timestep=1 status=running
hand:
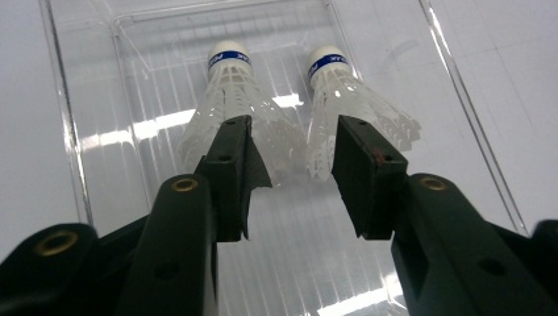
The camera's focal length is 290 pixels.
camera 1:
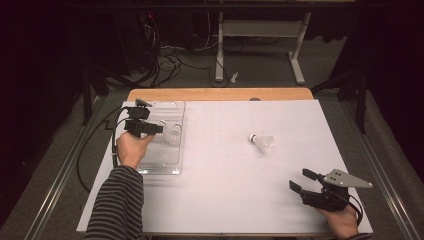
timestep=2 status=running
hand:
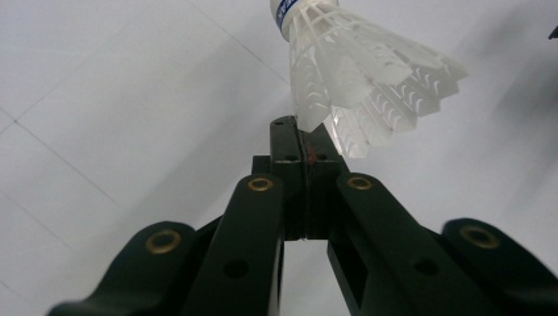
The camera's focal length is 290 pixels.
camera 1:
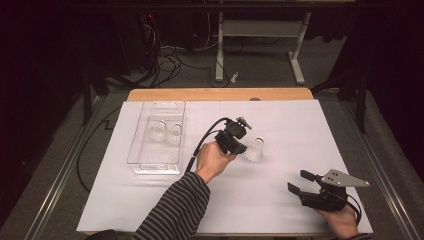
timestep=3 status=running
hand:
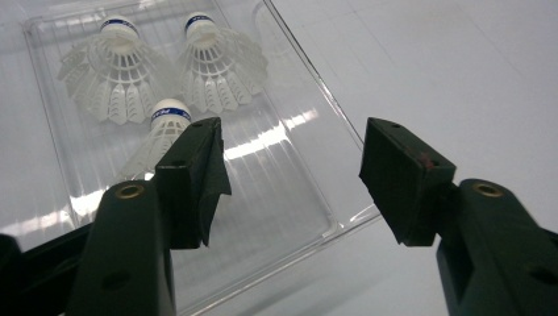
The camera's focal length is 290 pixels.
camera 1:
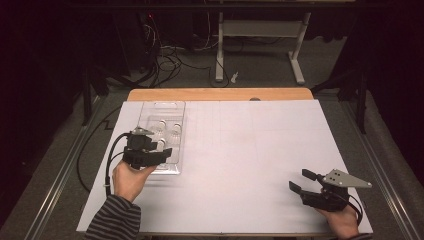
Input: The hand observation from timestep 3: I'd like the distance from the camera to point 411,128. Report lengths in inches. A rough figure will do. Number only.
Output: 9
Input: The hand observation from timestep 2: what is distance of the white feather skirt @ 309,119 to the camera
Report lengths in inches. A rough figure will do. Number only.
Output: 4
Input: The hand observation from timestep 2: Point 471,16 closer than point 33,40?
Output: No.
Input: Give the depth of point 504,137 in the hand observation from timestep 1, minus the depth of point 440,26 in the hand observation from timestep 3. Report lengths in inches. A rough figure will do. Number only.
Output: -3
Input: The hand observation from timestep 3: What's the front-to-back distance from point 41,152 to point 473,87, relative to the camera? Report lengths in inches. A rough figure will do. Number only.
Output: 3
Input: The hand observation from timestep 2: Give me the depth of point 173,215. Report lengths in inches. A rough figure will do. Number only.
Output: 6
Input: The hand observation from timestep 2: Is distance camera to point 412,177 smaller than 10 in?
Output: Yes.
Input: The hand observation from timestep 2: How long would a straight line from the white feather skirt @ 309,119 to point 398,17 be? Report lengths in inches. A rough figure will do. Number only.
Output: 6
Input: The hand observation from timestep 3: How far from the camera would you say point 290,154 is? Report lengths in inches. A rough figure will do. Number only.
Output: 8
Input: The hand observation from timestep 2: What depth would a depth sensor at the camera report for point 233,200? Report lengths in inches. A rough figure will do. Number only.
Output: 3
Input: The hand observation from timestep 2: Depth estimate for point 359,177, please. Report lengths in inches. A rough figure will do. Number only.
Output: 3
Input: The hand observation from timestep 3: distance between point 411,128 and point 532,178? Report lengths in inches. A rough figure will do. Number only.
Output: 4
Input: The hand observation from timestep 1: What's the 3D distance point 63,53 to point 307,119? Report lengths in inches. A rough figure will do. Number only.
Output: 6
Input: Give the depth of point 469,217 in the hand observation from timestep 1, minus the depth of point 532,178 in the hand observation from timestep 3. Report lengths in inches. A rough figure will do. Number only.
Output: -7
